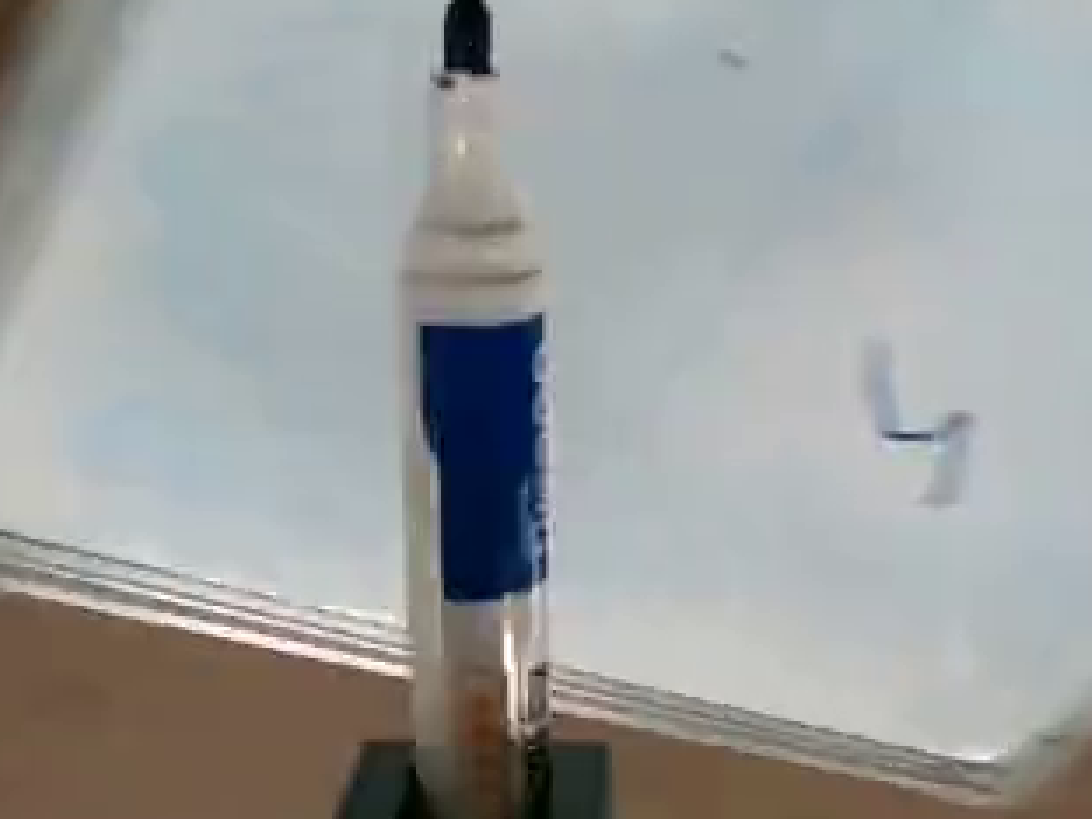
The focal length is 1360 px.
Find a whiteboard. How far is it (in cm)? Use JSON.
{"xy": [918, 127], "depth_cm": 33.1}
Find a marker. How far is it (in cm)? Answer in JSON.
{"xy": [474, 495], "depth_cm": 12.8}
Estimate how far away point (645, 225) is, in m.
0.33
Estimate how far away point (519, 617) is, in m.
0.13
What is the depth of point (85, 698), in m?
0.41
